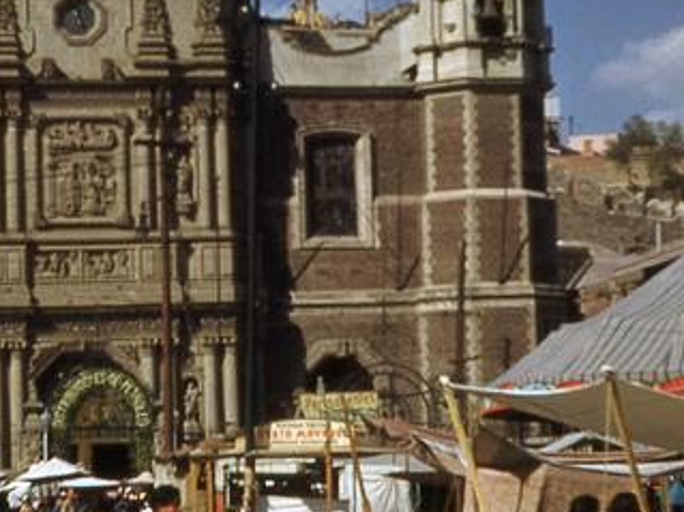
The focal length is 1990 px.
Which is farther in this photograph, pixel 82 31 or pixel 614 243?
pixel 614 243

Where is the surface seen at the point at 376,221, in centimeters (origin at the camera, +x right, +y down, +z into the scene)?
(87, -87, 5093)

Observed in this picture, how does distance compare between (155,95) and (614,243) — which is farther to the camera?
(614,243)

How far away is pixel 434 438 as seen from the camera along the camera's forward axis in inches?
905

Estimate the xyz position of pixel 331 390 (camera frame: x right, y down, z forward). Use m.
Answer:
(-0.28, 3.43, 50.75)

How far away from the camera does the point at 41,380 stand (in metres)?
48.1

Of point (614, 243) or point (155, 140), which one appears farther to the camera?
point (614, 243)

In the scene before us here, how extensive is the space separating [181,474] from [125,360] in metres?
12.0

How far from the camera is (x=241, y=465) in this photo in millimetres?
31671

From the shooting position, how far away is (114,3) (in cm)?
4973

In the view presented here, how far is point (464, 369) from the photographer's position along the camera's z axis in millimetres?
47512

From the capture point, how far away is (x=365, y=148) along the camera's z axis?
5107 centimetres

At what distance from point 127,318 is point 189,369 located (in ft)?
6.45

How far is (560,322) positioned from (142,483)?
13.6 meters

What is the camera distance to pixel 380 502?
3026cm

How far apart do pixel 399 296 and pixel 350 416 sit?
2856 centimetres

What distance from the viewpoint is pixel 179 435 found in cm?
4744

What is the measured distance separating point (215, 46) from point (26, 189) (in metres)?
5.92

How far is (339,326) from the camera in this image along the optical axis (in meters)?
50.5

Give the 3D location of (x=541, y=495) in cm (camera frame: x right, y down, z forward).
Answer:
(186, 225, 1891)

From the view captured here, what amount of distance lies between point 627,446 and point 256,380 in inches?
1492
